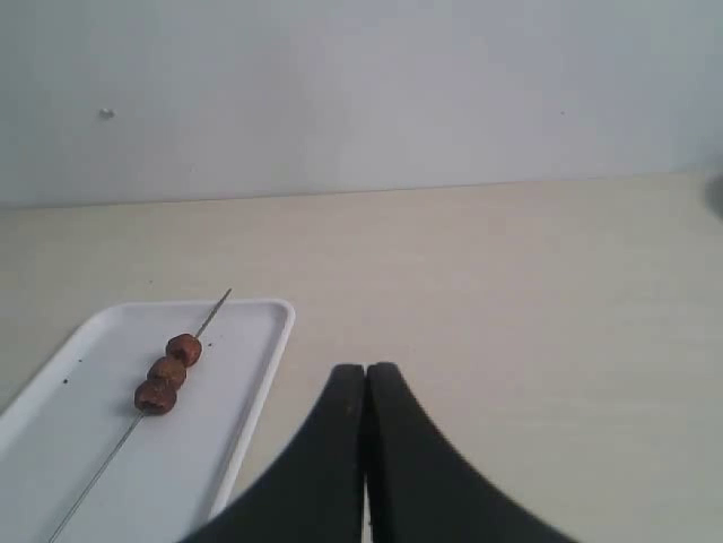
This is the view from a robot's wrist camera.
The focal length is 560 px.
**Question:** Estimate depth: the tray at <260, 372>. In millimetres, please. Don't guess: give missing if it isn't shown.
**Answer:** ~417 mm.

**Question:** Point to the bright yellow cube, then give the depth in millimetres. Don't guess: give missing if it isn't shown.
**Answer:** missing

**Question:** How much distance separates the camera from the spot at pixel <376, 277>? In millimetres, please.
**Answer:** ~514 mm.

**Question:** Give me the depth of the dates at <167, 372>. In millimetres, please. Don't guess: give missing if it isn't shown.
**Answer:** ~395 mm.

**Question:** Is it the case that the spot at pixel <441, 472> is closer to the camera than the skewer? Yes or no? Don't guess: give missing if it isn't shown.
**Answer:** Yes.

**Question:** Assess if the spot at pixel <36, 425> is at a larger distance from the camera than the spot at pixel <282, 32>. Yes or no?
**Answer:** No.

